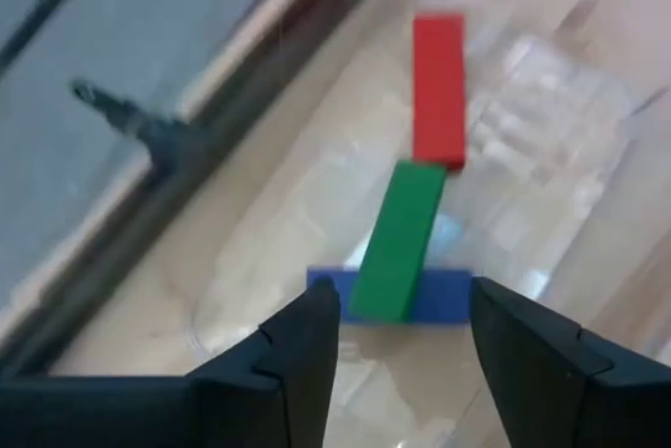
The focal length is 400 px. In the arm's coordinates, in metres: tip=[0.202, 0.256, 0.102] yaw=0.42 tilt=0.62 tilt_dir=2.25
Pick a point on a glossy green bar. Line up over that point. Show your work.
Glossy green bar: pixel (398, 239)
Spot straight below the gripper: (419, 309)
Error right in the image ≈ -0.008 m
Error up in the image ≈ 0.029 m
Image right, in the arm's axes = (cos(yaw), sin(yaw)) = (cos(0.42), sin(0.42)) = (0.913, 0.408)
Image up, in the arm's axes = (-sin(yaw), cos(yaw)) = (-0.408, 0.913)
Move = error right × image right + error up × image up = -0.008 × (0.913, 0.408) + 0.029 × (-0.408, 0.913) = (-0.019, 0.023) m
Target = tip + move = (0.202, 0.256) + (-0.019, 0.023) = (0.183, 0.279) m
Length of the move = √((-0.019)² + 0.023²) = 0.030 m
Lined up to begin with (within 0.02 m)? 0.030 ≥ 0.02, so no
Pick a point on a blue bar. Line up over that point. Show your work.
Blue bar: pixel (444, 296)
Spot straight below the gripper: (419, 309)
Error right in the image ≈ 0.010 m
Error up in the image ≈ 0.005 m
Image right, in the arm's axes = (cos(yaw), sin(yaw)) = (cos(0.42), sin(0.42)) = (0.913, 0.408)
Image up, in the arm's axes = (-sin(yaw), cos(yaw)) = (-0.408, 0.913)
Move = error right × image right + error up × image up = 0.010 × (0.913, 0.408) + 0.005 × (-0.408, 0.913) = (0.007, 0.009) m
Target = tip + move = (0.202, 0.256) + (0.007, 0.009) = (0.209, 0.265) m
Length of the move = √(0.007² + 0.009²) = 0.011 m
Lined up to begin with (within 0.02 m)? 0.011 < 0.02, so yes
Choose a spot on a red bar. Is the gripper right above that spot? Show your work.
Red bar: pixel (439, 86)
Spot straight below the gripper: (419, 309)
Error right in the image ≈ 0.013 m
Error up in the image ≈ 0.103 m
Image right, in the arm's axes = (cos(yaw), sin(yaw)) = (cos(0.42), sin(0.42)) = (0.913, 0.408)
Image up, in the arm's axes = (-sin(yaw), cos(yaw)) = (-0.408, 0.913)
Move = error right × image right + error up × image up = 0.013 × (0.913, 0.408) + 0.103 × (-0.408, 0.913) = (-0.030, 0.099) m
Target = tip + move = (0.202, 0.256) + (-0.030, 0.099) = (0.172, 0.355) m
Length of the move = √((-0.030)² + 0.099²) = 0.103 m
Lined up (within 0.02 m)? 0.103 ≥ 0.02, so no
